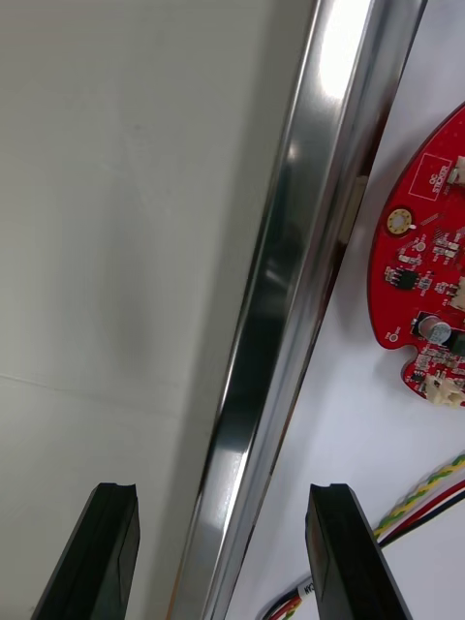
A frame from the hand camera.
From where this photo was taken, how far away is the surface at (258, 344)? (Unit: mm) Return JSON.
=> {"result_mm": 93}
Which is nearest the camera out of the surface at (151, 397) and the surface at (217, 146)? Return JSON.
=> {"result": "surface at (217, 146)"}
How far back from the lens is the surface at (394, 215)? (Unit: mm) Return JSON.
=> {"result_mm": 92}
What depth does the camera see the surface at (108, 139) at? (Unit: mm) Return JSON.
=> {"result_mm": 108}
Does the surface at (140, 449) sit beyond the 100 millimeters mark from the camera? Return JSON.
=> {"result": true}
